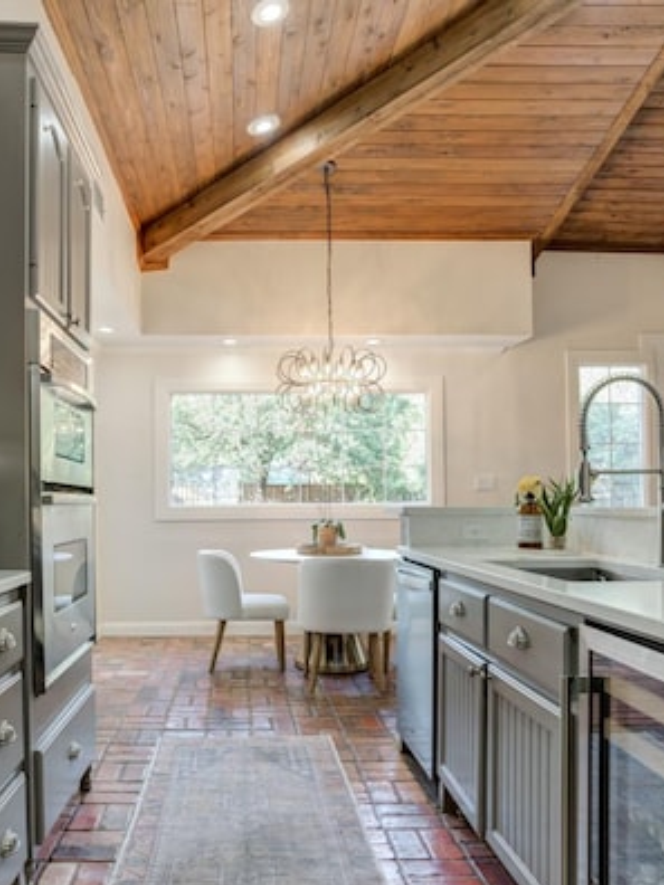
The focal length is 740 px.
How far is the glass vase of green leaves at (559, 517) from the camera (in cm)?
281.6
